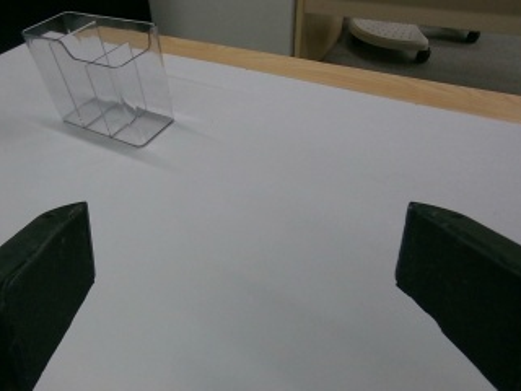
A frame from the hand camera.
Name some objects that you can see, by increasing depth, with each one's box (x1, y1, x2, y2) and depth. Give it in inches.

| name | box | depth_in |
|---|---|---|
| clear plastic organizer | [23, 11, 173, 147] | 12.1 |
| office chair | [348, 18, 480, 64] | 62.7 |

